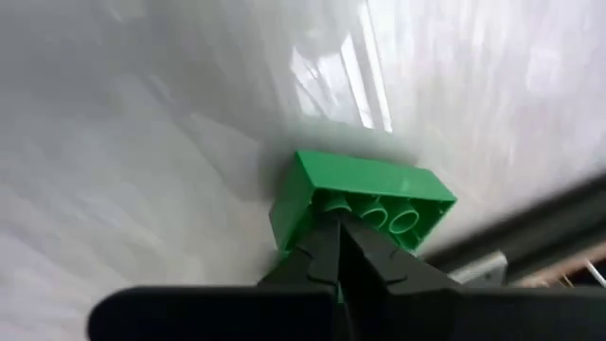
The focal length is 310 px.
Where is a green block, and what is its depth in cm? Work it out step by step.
Pixel: (365, 201)
Opposite edges: (273, 204), (456, 197)
Size in pixels = √((456 - 273)² + (204 - 197)²) = 183 px
Real size ≈ 6.9 cm
Depth = focal length × real size / size in pixels = 310 × 6.9 / 183 = 11.7 cm
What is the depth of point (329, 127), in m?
0.108
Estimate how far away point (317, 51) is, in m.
0.089
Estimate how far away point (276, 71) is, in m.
0.089
